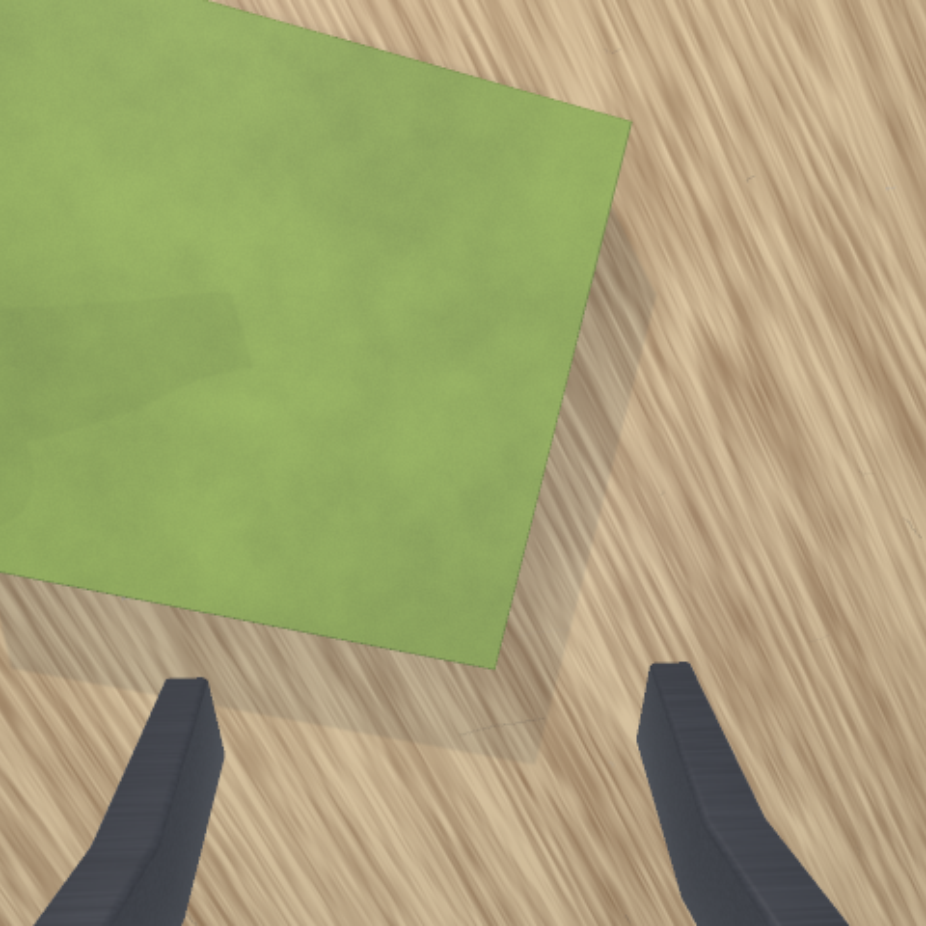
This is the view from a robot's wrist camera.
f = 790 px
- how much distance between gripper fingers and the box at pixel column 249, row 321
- 19.6 cm
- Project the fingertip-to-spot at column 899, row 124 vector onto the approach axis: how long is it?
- 29.1 cm
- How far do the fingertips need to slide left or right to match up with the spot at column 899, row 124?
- 21.8 cm right
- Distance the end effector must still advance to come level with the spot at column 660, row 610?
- 19.3 cm
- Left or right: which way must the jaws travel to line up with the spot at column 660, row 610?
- Right
